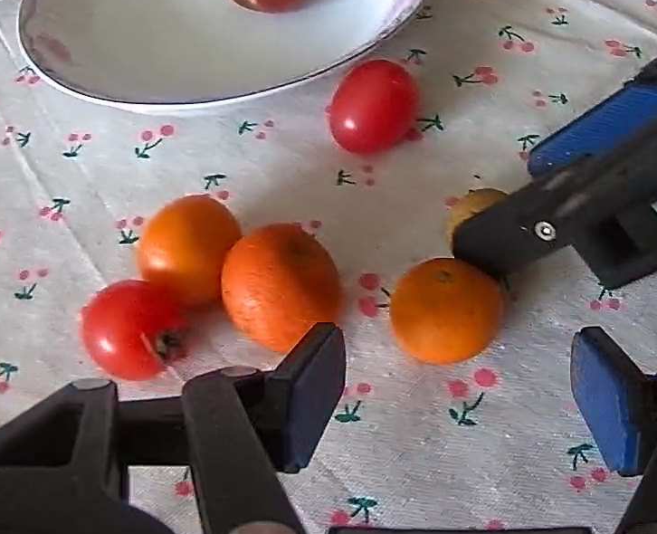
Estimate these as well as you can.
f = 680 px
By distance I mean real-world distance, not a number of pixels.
Distance from pixel (22, 342) to pixel (160, 43)? -> about 14 cm
dist pixel (227, 78) to pixel (304, 135)? -> about 4 cm
How far is pixel (227, 78) from where the picture was taken? -> about 25 cm
How far is pixel (22, 342) from where the picture was taken? -> about 20 cm
In this picture, how far from the camera is pixel (359, 243)? -> about 21 cm
Between pixel (304, 135) and pixel (26, 336), what's closest to the camera? -> pixel (26, 336)
Of pixel (545, 519) and pixel (160, 43), which has the smaller depth? -> pixel (545, 519)
